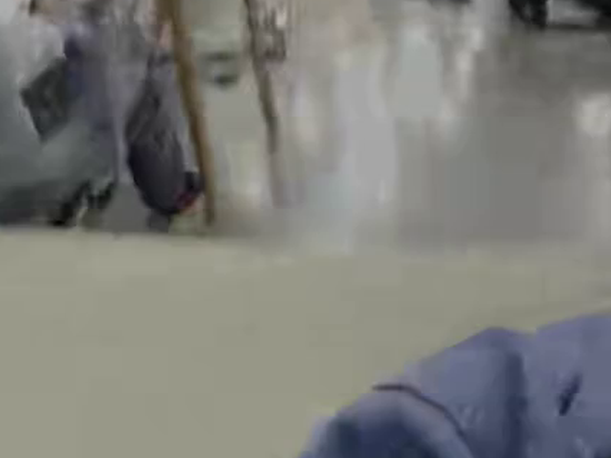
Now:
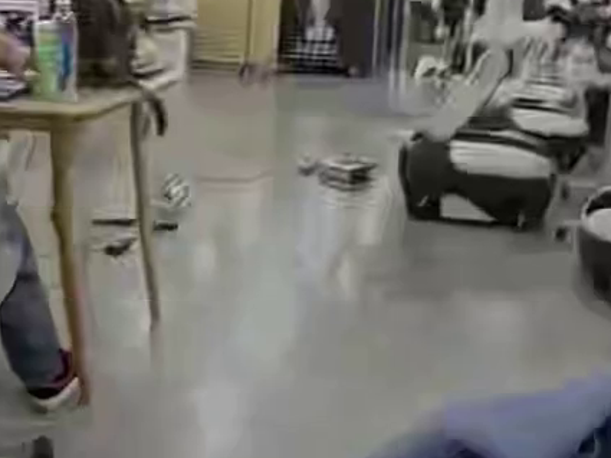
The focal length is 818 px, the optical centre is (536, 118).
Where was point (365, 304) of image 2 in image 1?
[479, 109]
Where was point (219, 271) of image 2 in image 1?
[326, 96]
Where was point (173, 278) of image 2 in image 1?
[285, 101]
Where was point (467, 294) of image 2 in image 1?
[577, 94]
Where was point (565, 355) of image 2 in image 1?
out of view
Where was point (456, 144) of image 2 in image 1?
out of view
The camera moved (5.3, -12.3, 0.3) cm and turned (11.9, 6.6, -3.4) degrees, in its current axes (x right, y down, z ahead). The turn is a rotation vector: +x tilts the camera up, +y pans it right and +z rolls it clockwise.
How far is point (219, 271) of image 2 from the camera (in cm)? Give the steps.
Match in image 1: (326, 96)
Lens distortion: too large to triangulate
Depth: about 277.5 cm
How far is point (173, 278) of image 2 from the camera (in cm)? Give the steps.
Match in image 1: (285, 101)
Lens distortion: too large to triangulate
Depth: about 264.3 cm
